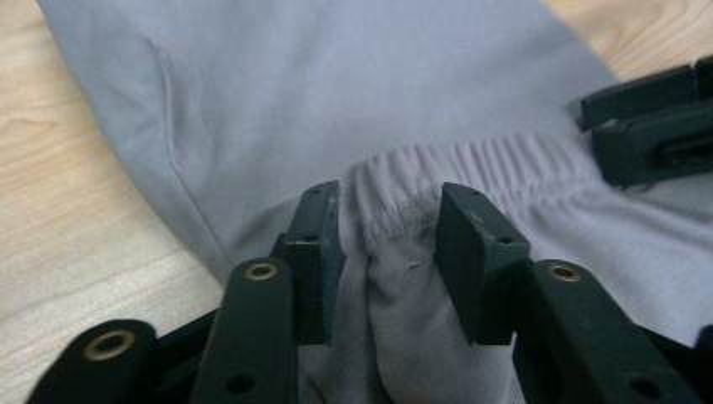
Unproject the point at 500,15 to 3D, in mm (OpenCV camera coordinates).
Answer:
(73, -95, 184)

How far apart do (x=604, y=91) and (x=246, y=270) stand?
0.17m

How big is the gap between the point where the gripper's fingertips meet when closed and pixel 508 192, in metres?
0.04

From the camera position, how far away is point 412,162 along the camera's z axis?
0.389 feet

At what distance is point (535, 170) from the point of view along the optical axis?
13.0 centimetres

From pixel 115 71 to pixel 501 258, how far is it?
5.15 inches

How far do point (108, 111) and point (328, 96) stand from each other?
0.236ft

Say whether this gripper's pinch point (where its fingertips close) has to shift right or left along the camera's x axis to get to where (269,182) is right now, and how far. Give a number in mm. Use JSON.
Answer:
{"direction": "left", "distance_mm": 36}

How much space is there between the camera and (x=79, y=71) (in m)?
0.12

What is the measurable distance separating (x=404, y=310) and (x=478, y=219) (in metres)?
0.03

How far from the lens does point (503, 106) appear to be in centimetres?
16.8

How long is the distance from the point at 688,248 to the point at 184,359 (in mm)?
153

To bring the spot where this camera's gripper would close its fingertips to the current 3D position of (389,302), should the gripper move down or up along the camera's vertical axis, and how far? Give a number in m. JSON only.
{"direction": "down", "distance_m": 0.019}

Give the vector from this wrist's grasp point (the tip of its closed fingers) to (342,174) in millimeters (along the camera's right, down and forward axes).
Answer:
(-14, -17, 10)

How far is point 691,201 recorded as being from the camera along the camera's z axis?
0.13m

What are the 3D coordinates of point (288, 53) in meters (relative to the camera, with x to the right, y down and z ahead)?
(-0.026, -0.057, 0.140)

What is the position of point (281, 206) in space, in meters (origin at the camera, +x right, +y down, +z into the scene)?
(-0.022, 0.001, 0.108)

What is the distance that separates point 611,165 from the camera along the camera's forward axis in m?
0.12

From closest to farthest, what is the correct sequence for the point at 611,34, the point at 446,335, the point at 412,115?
1. the point at 446,335
2. the point at 412,115
3. the point at 611,34

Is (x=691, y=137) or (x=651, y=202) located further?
(x=651, y=202)

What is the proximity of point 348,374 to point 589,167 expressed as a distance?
111 millimetres

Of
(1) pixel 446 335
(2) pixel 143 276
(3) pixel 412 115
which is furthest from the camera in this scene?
(3) pixel 412 115

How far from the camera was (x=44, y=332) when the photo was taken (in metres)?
0.10

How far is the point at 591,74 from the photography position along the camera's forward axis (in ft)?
0.60

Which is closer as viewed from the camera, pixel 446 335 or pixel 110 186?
pixel 446 335

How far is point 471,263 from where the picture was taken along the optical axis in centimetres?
7.8

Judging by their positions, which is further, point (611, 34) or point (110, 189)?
point (611, 34)
